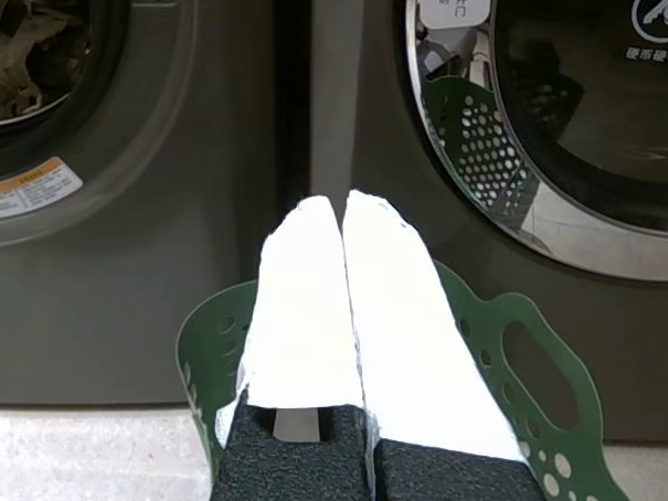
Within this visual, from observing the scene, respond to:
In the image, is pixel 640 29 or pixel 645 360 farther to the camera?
pixel 645 360

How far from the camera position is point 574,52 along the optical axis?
58.4 centimetres

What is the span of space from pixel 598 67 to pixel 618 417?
0.479 metres

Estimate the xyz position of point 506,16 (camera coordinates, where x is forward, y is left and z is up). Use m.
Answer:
(0.563, -0.132, 0.182)

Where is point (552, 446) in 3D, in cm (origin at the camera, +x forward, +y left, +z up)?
(61.6, -18.2, -16.4)

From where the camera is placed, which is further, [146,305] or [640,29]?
[146,305]

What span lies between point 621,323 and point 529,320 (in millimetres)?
224

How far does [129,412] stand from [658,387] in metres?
0.655

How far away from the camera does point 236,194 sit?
0.727 metres

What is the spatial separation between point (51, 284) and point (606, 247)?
579 mm

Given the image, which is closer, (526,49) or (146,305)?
(526,49)

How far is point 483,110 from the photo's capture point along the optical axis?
61.3 cm

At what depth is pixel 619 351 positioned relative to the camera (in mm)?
814

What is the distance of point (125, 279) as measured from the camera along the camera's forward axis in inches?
30.93

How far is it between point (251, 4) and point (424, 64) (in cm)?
15.7

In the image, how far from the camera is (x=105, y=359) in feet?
2.845

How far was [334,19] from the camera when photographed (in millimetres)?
590

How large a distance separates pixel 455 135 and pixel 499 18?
0.356 ft

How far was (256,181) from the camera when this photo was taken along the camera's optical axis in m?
0.728

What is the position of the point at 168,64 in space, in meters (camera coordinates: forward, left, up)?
(0.652, 0.153, 0.173)

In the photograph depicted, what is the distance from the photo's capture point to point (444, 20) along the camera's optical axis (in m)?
0.563
